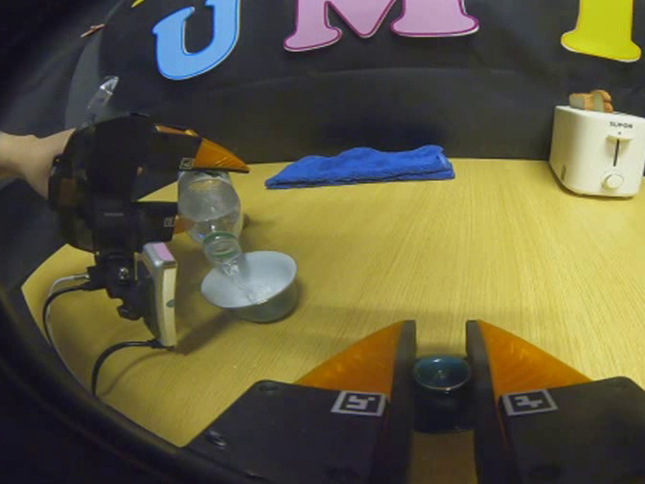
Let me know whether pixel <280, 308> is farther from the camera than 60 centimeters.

no

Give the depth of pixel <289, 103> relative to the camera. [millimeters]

Estimated at 613 millimeters.

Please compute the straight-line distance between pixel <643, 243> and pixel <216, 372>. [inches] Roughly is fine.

Somewhere around 18 inches.

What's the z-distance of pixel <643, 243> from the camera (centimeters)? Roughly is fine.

20 centimeters from the camera.

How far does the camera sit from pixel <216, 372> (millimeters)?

Roughly 218 millimeters.

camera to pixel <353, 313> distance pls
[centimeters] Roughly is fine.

The camera is 25 centimeters from pixel <353, 313>.

